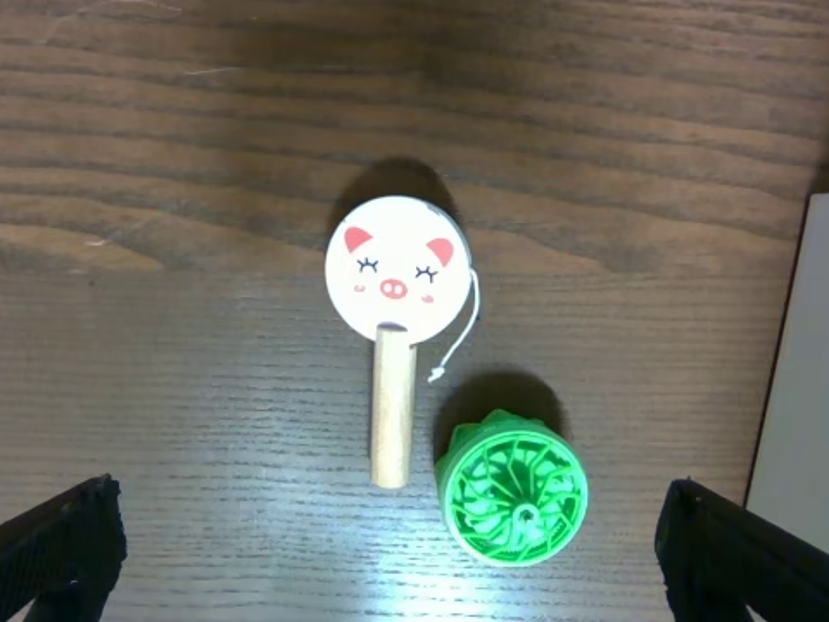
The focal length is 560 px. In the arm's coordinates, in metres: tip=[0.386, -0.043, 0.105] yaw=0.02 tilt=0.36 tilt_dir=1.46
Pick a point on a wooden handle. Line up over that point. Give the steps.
Wooden handle: at (396, 353)
Where the gripper would land: (365, 370)
Error right in the image ≈ 0.010 m
Error up in the image ≈ 0.010 m
Image right, in the arm's axes = (cos(yaw), sin(yaw)) = (cos(0.02), sin(0.02)) = (1.000, 0.020)
Image up, in the arm's axes = (-sin(yaw), cos(yaw)) = (-0.020, 1.000)
Move = error right · image right + error up · image up = 0.010 · (1.000, 0.020) + 0.010 · (-0.020, 1.000) = (0.010, 0.010) m
Target = tip + move = (0.386, -0.043) + (0.010, 0.010) = (0.396, -0.033) m
Length of the move = √(0.010² + 0.010²) = 0.014 m
Already lined up (within 0.02 m)? 0.014 < 0.02, so yes
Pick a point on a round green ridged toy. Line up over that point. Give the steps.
Round green ridged toy: at (510, 474)
Where the gripper would land: (365, 370)
Error right in the image ≈ 0.049 m
Error up in the image ≈ -0.030 m
Image right, in the arm's axes = (cos(yaw), sin(yaw)) = (cos(0.02), sin(0.02)) = (1.000, 0.020)
Image up, in the arm's axes = (-sin(yaw), cos(yaw)) = (-0.020, 1.000)
Move = error right · image right + error up · image up = 0.049 · (1.000, 0.020) + (-0.030) · (-0.020, 1.000) = (0.050, -0.029) m
Target = tip + move = (0.386, -0.043) + (0.050, -0.029) = (0.436, -0.072) m
Length of the move = √(0.050² + (-0.029)²) = 0.058 m
Already lined up (within 0.02 m)? 0.058 ≥ 0.02, so no
